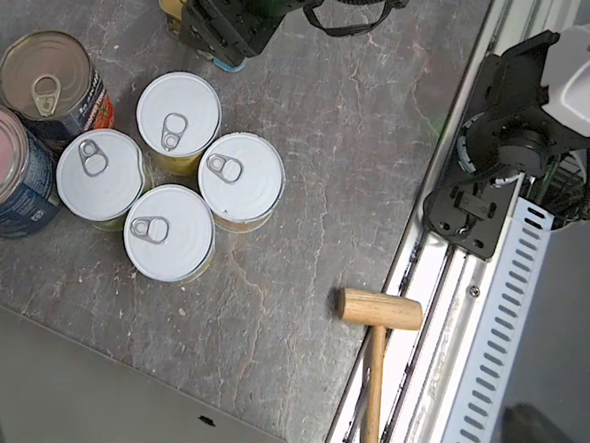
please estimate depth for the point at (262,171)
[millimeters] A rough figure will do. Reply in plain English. Close to 439 mm.
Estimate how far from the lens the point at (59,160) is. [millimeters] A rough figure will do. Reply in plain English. Somewhere near 411 mm.
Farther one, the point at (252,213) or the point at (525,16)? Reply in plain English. Probably the point at (525,16).
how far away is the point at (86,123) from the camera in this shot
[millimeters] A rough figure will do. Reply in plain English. About 410 mm from the camera.
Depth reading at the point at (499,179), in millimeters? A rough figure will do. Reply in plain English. The point at (499,179) sits about 514 mm away.
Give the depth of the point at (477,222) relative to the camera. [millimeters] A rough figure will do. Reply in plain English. About 514 mm.
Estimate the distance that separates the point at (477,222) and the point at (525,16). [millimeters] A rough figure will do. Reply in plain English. 231 mm
